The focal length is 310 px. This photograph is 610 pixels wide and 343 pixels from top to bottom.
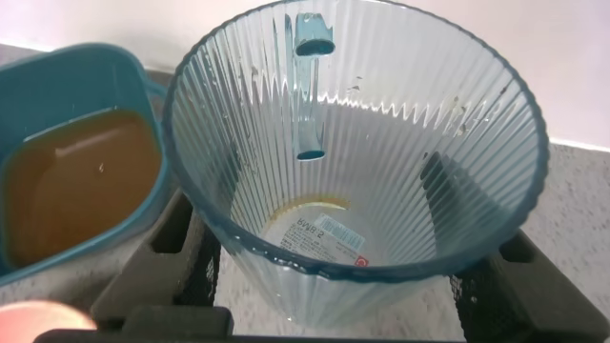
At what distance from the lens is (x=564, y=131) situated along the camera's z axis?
0.332 metres

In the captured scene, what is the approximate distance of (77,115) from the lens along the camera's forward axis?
342 mm

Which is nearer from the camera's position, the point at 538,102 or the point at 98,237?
the point at 98,237

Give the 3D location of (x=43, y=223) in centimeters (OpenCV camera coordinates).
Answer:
(-25.7, 4.8, 30.4)

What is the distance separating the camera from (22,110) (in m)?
0.314

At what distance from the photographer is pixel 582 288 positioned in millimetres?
278

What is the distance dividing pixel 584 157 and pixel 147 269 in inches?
17.29

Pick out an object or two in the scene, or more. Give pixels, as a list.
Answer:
- cup (381,143)

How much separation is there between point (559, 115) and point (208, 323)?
0.390 m

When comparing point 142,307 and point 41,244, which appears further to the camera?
point 41,244

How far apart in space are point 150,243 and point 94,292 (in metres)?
0.266

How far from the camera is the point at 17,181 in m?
0.320

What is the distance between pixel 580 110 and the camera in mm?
302

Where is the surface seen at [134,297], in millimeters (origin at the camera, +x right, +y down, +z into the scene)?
(-36, 26, 66)

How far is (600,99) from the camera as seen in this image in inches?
11.32

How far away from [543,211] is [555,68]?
139 mm

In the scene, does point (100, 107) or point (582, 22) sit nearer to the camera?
point (582, 22)

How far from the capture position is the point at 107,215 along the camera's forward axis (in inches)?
12.13
